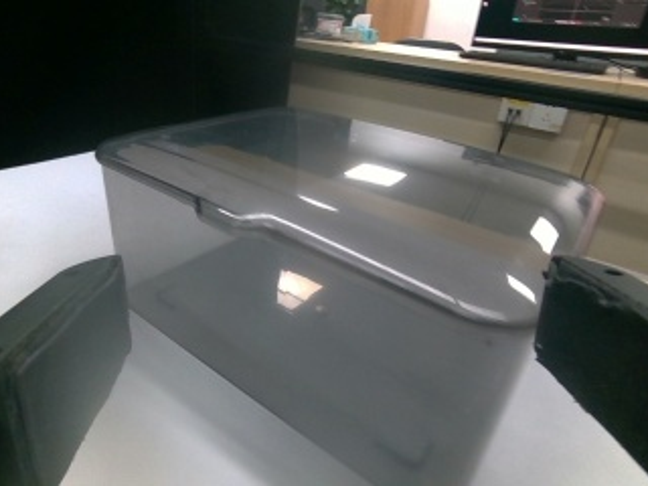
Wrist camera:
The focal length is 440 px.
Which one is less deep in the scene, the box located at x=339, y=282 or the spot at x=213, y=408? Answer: box located at x=339, y=282
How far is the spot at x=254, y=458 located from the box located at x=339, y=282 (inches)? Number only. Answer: 3.7
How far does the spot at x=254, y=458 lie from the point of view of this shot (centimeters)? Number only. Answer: 19.1
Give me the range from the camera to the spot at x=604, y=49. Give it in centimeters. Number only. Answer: 145.4
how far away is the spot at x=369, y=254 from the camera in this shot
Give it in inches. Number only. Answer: 6.1
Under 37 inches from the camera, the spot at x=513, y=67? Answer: No
